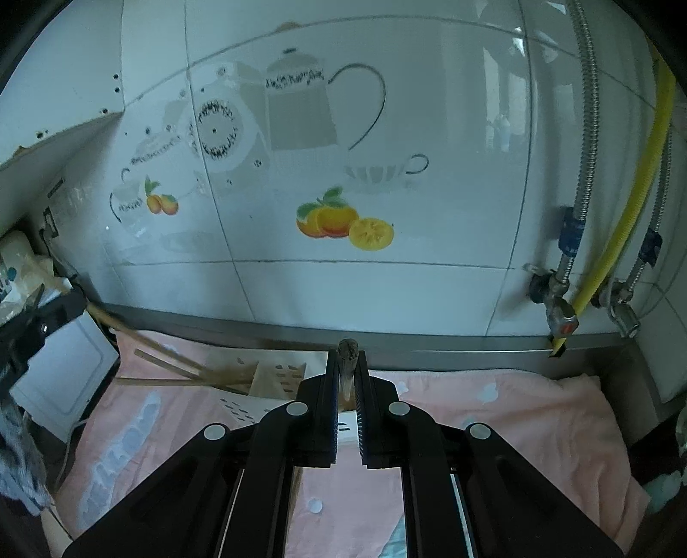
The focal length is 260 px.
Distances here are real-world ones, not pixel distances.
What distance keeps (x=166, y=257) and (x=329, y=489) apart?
41.1cm

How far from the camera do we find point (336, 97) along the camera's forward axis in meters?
0.184

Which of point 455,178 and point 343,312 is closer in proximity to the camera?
point 455,178

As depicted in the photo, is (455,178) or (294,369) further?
(294,369)

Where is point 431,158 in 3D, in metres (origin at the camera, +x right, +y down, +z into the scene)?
(0.079, -0.120, 0.205)

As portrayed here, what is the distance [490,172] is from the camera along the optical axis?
0.652 feet

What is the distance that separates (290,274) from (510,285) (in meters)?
0.265

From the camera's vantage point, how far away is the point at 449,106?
0.171 meters

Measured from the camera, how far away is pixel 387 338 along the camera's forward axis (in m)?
0.346

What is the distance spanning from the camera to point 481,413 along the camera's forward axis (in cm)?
33.8

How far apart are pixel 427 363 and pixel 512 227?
20.6cm

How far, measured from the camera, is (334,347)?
1.144 ft

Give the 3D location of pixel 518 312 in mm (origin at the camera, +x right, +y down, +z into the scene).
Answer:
(228, 26, 288)

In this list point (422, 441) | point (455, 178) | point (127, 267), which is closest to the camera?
point (422, 441)

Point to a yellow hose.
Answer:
(635,206)

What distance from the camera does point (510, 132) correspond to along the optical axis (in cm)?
16.9

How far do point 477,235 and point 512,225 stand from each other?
4.0 cm

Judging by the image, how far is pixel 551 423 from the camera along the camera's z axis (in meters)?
0.275
